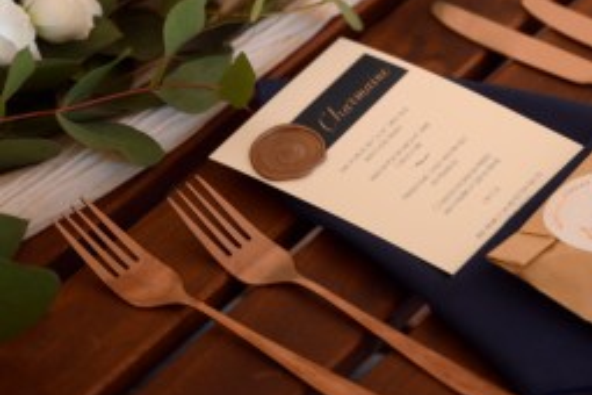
**Question:** what is distance of the surface at (398, 303) to the camera
Answer in a sentence.
**Answer:** From the lens, the surface at (398, 303) is about 1.23 m away.

**Question:** If I'm looking through this camera, how far away is the surface at (200, 108)? Answer in a sentence.
**Answer:** The surface at (200, 108) appears at a camera distance of 1.29 m.

**Question:** the camera and the navy blue napkin at (551, 328) less than 0.9 m apart? Return a boolean.
**Answer:** false

**Question:** Is the gold fork at (172, 291) less than 3 m away from where the picture was taken? Return a boolean.
**Answer:** true

**Question:** what is distance of the cream paper card at (407, 152) to the camera
Answer in a sentence.
**Answer:** The cream paper card at (407, 152) appears at a camera distance of 1.29 m.

**Question:** Distance between the navy blue napkin at (551, 328) and the gold fork at (172, 291) please
Answer in a sentence.
**Answer:** The gold fork at (172, 291) lies at a distance from the navy blue napkin at (551, 328) of about 0.16 m.

**Question:** Let me know whether the surface at (504, 135) is farther from the camera than 0.6 m. Return a boolean.
**Answer:** true

